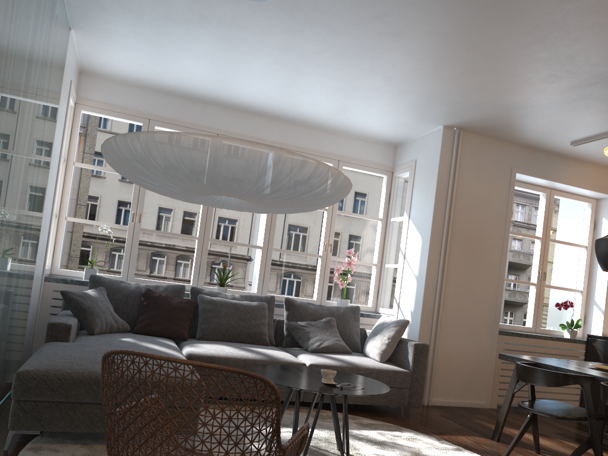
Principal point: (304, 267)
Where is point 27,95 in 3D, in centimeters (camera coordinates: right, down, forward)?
(-155, -96, 294)

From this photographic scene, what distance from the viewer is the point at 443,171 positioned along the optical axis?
527cm

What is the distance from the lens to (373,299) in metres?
6.07

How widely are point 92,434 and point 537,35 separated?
367 centimetres

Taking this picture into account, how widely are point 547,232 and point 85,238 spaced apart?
59152 mm

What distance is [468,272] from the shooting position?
212 inches

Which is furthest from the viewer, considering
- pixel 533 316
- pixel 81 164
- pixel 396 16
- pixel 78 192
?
pixel 78 192

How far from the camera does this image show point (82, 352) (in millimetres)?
3181

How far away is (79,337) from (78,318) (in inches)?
8.4

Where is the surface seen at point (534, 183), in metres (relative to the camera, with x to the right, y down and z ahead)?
(2.60, -0.94, 5.91)

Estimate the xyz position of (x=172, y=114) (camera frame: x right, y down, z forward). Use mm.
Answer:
(-1333, -1546, 5321)

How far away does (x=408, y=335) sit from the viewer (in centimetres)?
537

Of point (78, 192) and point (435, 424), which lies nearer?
point (435, 424)

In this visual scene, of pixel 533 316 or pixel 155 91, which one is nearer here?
pixel 155 91

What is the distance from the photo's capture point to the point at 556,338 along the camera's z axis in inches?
227

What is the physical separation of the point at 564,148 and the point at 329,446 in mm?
4092

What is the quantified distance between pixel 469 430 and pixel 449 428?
173 millimetres

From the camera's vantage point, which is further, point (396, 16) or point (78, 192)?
point (78, 192)

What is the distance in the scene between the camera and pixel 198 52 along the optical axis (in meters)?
4.27

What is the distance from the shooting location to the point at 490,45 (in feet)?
11.7

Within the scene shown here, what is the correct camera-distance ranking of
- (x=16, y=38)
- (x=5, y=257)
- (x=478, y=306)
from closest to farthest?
(x=16, y=38)
(x=5, y=257)
(x=478, y=306)

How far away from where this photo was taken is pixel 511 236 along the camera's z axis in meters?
56.9

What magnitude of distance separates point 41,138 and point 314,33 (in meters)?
2.01
